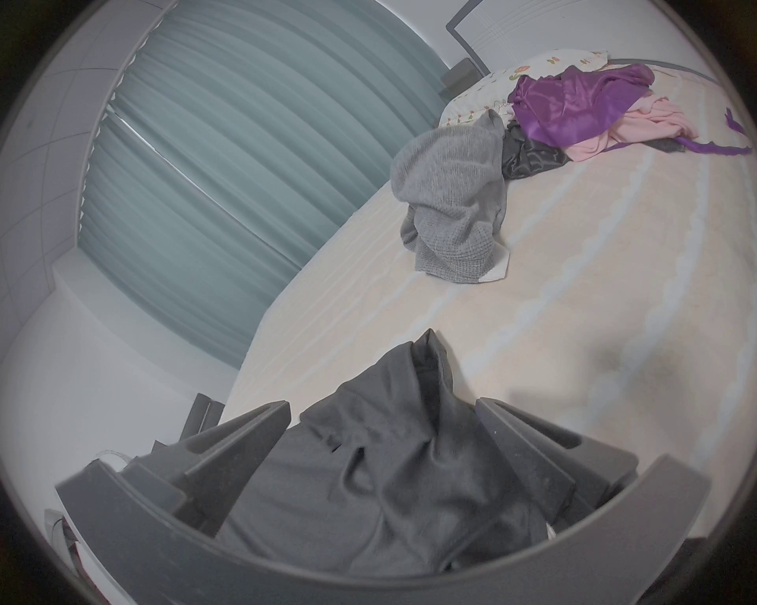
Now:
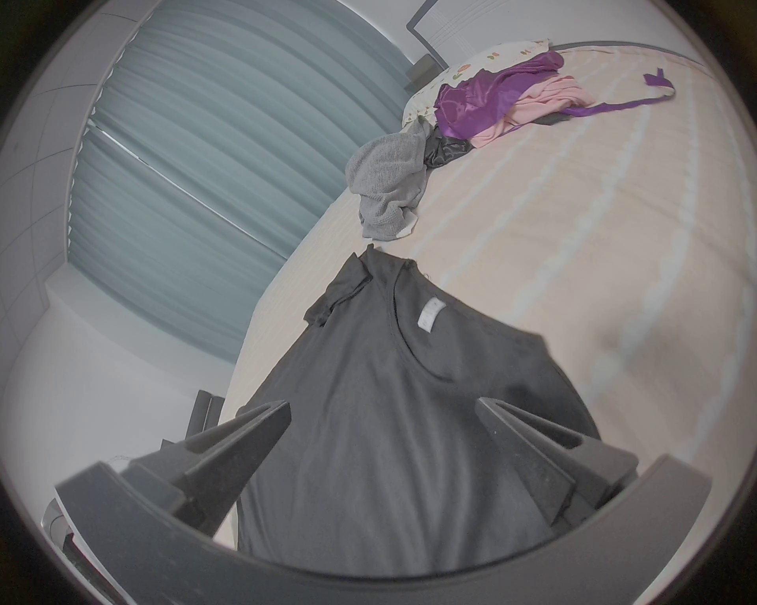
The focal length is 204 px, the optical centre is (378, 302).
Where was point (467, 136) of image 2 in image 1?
[561, 144]
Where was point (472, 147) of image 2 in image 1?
[568, 159]
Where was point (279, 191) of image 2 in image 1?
[298, 194]
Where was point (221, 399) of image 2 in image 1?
[221, 405]
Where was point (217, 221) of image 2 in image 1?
[229, 221]
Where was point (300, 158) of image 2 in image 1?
[323, 160]
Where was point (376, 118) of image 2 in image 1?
[408, 123]
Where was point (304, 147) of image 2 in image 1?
[328, 149]
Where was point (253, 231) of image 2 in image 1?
[267, 235]
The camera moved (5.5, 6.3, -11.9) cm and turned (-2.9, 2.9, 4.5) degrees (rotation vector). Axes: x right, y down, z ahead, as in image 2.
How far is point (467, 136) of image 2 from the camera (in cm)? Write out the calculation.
Same point in image 1: (561, 144)
Lens distortion: too large to triangulate
Estimated depth ≈ 27.7 cm
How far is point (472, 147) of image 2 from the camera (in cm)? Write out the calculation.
Same point in image 1: (568, 159)
Lens distortion: too large to triangulate
Estimated depth ≈ 28.8 cm
